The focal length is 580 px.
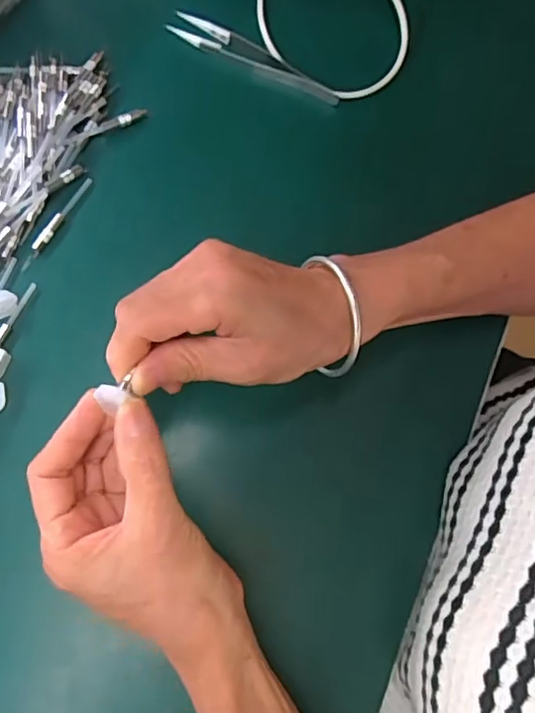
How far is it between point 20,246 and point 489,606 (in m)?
0.320

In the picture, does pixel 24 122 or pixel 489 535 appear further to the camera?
pixel 24 122

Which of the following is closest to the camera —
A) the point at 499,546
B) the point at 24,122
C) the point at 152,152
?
the point at 499,546

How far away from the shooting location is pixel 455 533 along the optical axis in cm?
31.1

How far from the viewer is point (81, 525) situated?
0.243 meters

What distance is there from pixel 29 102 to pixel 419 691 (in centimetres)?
40.2

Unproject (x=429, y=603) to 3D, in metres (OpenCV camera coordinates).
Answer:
(0.075, 0.120, 0.295)

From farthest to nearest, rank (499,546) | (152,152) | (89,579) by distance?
(152,152) > (499,546) > (89,579)

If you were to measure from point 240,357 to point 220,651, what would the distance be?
5.00 inches

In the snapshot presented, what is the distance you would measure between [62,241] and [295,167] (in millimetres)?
170

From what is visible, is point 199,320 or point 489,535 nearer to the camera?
point 199,320

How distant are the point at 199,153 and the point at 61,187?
0.100m

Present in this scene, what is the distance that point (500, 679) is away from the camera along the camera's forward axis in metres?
0.238

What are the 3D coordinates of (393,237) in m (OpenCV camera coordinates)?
(0.084, -0.083, 0.438)

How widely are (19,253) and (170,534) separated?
218 mm

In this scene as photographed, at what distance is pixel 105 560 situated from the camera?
236mm

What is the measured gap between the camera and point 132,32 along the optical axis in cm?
40.9

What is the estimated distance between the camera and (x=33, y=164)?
356 mm

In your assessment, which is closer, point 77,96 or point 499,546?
point 499,546

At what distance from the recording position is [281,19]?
453mm

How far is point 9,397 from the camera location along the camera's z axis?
33.3 centimetres

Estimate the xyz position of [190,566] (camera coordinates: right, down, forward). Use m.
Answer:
(-0.033, 0.088, 0.236)

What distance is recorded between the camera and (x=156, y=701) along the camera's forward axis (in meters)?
0.305
